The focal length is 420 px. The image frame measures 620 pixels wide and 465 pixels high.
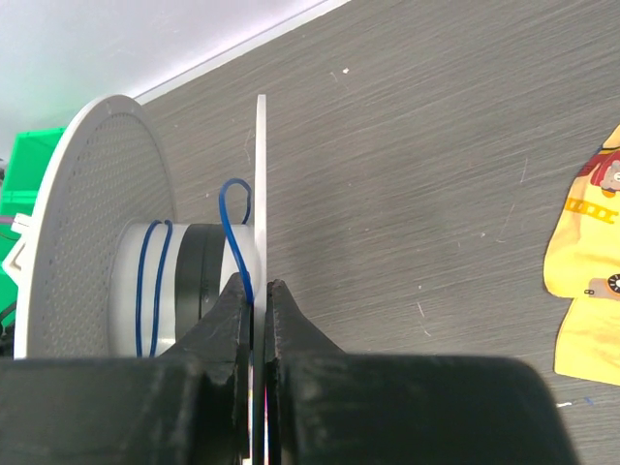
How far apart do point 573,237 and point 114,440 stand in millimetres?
481

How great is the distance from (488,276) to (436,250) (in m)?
0.06

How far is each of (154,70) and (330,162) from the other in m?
0.37

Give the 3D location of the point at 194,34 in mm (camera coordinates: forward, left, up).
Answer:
(637, 180, 308)

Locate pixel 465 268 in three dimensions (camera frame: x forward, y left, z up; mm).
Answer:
(471, -167, -40)

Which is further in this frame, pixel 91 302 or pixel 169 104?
pixel 169 104

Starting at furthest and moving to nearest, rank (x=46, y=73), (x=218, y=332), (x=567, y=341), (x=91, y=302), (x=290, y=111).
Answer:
1. (x=46, y=73)
2. (x=290, y=111)
3. (x=567, y=341)
4. (x=91, y=302)
5. (x=218, y=332)

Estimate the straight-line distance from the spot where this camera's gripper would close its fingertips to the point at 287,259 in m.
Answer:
0.40

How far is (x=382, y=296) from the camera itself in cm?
49.5

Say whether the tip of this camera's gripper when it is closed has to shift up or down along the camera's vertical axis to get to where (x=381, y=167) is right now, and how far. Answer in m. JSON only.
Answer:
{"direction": "up", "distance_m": 0.101}

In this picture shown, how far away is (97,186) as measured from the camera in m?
0.14

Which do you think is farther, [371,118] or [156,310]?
[371,118]

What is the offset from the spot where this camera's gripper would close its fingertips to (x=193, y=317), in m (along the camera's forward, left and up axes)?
(0.010, 0.027, -0.013)

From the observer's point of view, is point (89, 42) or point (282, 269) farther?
point (89, 42)

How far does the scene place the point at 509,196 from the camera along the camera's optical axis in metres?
0.47

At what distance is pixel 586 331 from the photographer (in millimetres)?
416

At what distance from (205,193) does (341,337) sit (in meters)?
0.29

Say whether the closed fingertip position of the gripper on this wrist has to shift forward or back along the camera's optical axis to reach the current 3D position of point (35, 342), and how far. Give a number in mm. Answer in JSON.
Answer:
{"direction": "back", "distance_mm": 42}

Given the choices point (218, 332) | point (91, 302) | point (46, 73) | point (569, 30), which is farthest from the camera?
point (46, 73)

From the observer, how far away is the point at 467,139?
0.50 meters

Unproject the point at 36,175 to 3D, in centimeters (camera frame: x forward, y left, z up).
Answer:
(70.9, 49.4, 10.3)

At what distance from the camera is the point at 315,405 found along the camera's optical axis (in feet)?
0.11

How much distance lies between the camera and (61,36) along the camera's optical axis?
0.58m

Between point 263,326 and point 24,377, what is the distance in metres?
0.07

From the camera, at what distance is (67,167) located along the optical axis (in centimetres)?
12.5

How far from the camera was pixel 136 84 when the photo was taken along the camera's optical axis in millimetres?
711

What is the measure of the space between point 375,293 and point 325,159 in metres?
0.19
